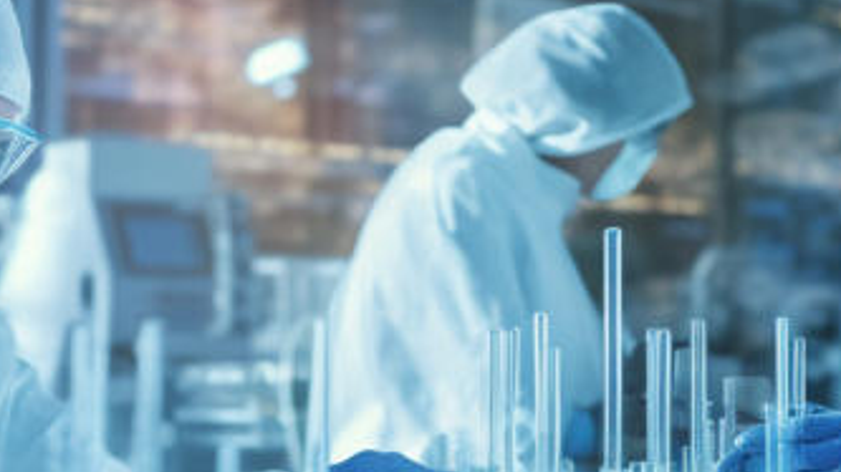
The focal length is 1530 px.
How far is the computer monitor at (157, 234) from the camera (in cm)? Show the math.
Edge pixels: (106, 239), (212, 239)
True size ≈ 29.2 cm
Size in the image = 212 − 106 = 106 px
Distance = focal length × true size ÷ size in the image = 1530 × 29.2 ÷ 106 = 421.5 cm
